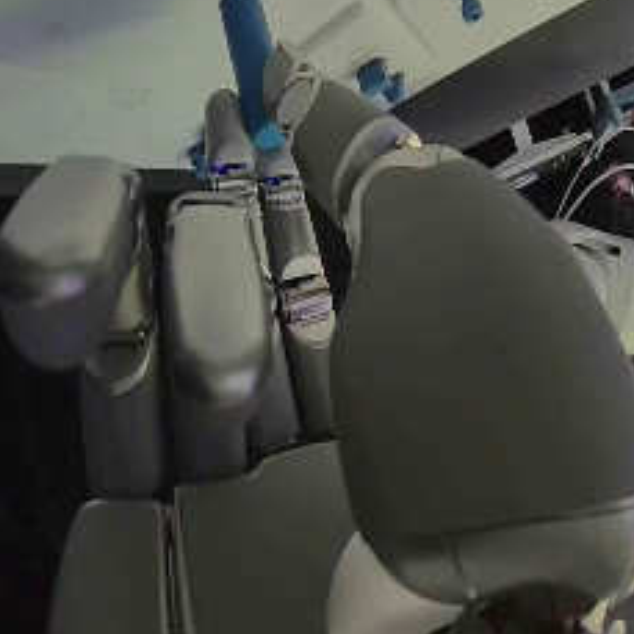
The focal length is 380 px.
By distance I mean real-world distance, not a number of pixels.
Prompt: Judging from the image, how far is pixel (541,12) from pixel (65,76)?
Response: approx 35.1 cm

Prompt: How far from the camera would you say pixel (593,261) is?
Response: That's 29.7 cm.

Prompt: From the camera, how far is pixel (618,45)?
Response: It's roughly 34.5 cm from the lens.

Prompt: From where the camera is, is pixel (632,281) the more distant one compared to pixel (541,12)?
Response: yes

